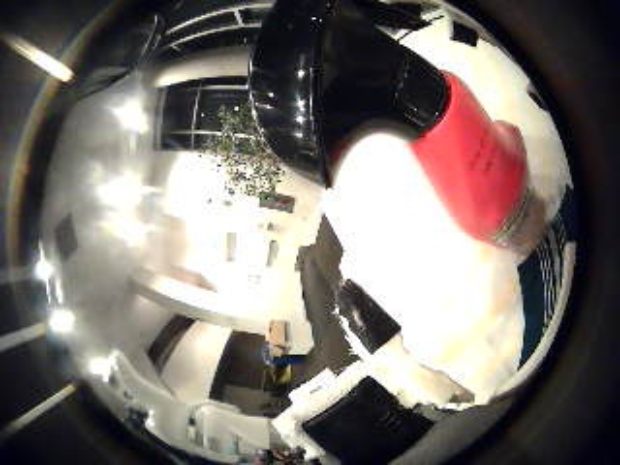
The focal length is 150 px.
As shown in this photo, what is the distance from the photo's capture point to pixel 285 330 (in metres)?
2.192

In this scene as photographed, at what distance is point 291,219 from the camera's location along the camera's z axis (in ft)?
10.645

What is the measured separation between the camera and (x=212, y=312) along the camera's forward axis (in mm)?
2281

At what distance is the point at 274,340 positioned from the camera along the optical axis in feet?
6.256

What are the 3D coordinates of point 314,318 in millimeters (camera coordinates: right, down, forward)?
(119, 1559, 2301)

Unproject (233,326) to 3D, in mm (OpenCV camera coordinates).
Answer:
(-1504, 1975, 2417)

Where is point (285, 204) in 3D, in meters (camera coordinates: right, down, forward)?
(-0.474, -0.525, 3.097)

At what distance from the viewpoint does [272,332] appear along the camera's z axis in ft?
6.689

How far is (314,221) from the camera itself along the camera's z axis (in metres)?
3.335

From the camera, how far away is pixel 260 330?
246.5 centimetres

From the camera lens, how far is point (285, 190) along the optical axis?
299.9cm

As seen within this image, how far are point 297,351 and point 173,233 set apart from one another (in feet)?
12.838

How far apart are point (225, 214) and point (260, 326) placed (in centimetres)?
244.5

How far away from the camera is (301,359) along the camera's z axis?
210.0cm

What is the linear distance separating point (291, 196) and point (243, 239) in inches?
58.88
